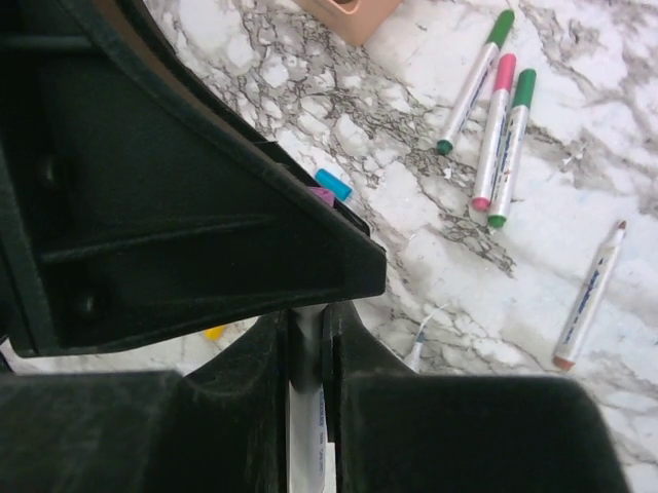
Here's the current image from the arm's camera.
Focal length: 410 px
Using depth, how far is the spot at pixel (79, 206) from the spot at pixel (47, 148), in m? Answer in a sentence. Measured in 3D, the distance from the spot at pixel (79, 206) to the spot at pixel (47, 148) is 0.014 meters.
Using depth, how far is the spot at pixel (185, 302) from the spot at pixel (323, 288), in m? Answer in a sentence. Measured in 3D, the distance from the spot at pixel (185, 302) to the spot at pixel (323, 288) is 0.035 meters.
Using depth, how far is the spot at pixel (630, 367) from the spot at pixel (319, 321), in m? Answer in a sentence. Measured in 3D, the distance from the spot at pixel (630, 367) to the spot at pixel (319, 321) is 0.269 meters.
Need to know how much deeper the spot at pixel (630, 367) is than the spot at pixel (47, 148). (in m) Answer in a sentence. With the spot at pixel (47, 148) set to zero depth, the spot at pixel (630, 367) sits at 0.193 meters.
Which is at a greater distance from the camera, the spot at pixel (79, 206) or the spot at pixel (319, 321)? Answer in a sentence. Of the two, the spot at pixel (79, 206) and the spot at pixel (319, 321), the farther is the spot at pixel (319, 321).
